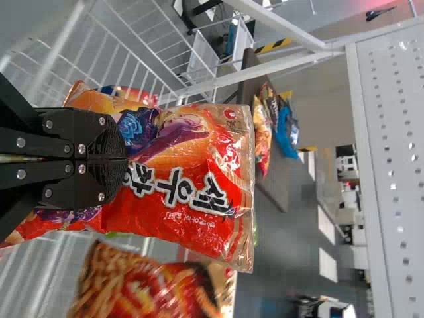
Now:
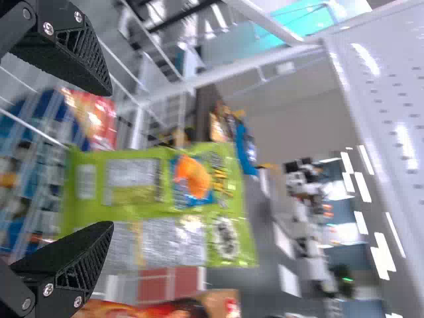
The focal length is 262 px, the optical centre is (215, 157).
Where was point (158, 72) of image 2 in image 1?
[209, 51]
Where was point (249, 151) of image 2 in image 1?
[293, 134]
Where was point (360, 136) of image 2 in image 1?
[356, 147]
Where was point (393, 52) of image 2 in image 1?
[408, 66]
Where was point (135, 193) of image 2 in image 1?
hidden
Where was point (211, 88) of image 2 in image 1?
hidden
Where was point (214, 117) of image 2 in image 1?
[258, 100]
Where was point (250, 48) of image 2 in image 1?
[306, 25]
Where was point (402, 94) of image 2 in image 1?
[404, 111]
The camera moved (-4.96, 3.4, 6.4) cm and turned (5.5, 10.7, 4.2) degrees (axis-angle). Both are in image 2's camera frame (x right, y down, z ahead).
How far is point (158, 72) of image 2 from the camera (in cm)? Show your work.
Same point in image 1: (209, 51)
Lens distortion: small
Corrected for the turn = (209, 51) rotated by (-5.5, -10.7, -4.2) degrees = (153, 80)
Disparity in y = 80 - 72 = 8 px, too small to triangulate
Estimated depth ≈ 234.2 cm
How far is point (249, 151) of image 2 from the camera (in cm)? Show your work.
Same point in image 1: (293, 134)
Lens distortion: small
Corrected for the turn = (293, 134) rotated by (-5.5, -10.7, -4.2) degrees = (241, 156)
Disparity in x = 241 - 249 = -8 px, too small to triangulate
Estimated depth ≈ 171.2 cm
